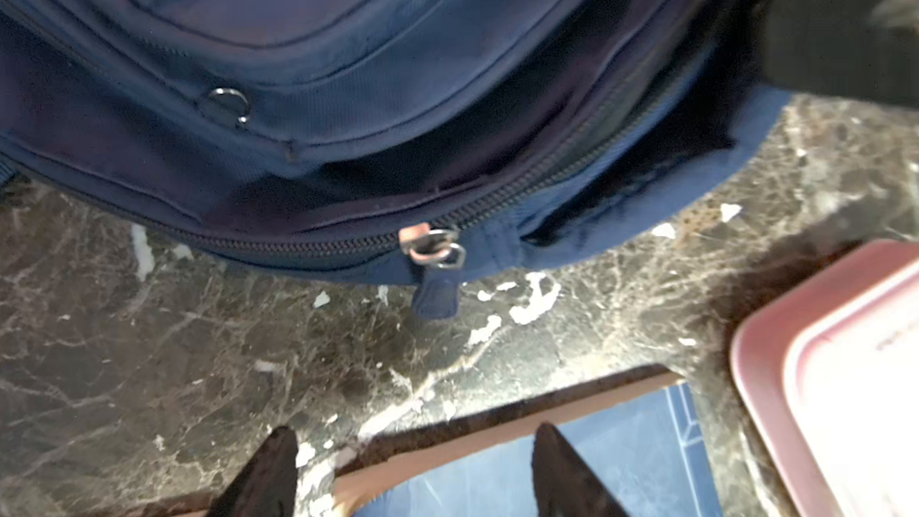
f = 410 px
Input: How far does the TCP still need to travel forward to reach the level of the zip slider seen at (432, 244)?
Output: 0.8 in
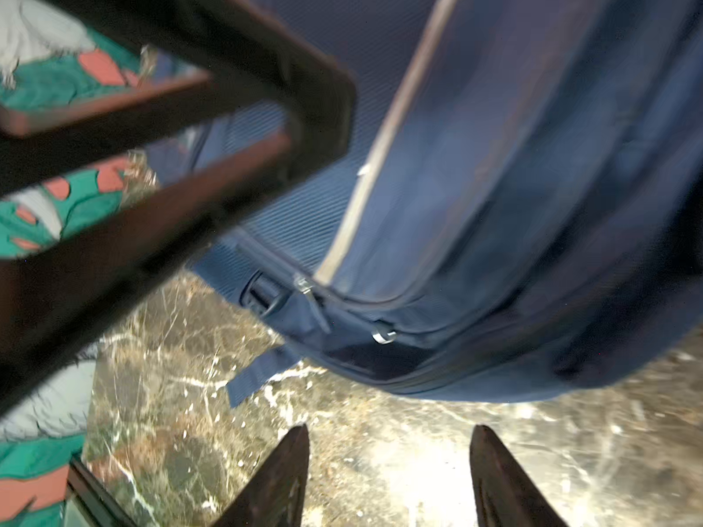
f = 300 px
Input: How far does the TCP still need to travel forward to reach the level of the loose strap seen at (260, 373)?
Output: 5.9 in
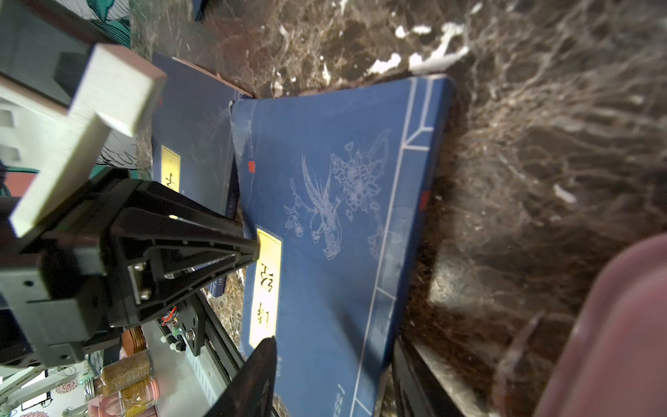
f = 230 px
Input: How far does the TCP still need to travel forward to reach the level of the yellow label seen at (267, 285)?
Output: 2.5 in
